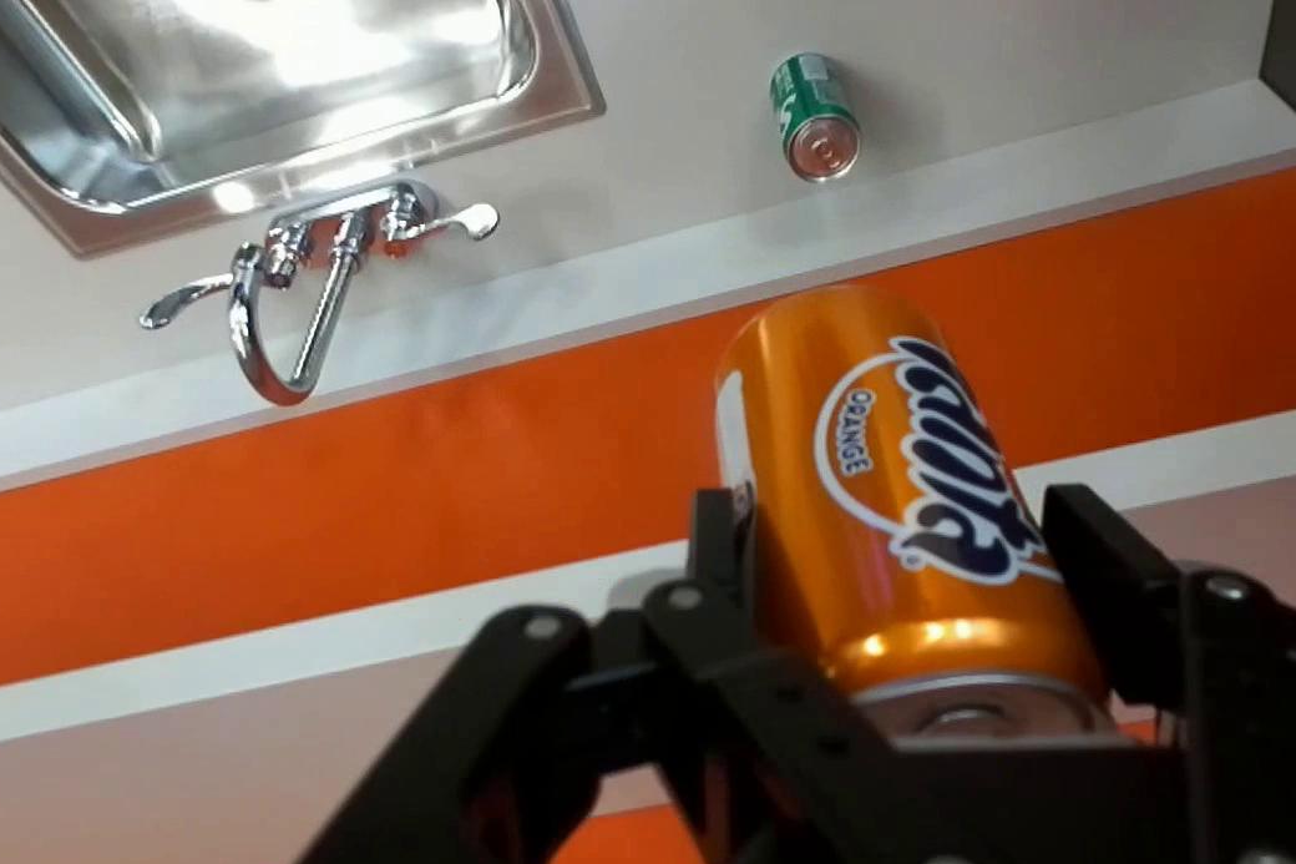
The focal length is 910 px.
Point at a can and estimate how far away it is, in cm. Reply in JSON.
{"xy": [914, 596], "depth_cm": 13.2}
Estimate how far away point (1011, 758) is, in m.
0.093
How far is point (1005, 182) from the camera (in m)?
0.743
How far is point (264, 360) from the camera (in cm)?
59.3
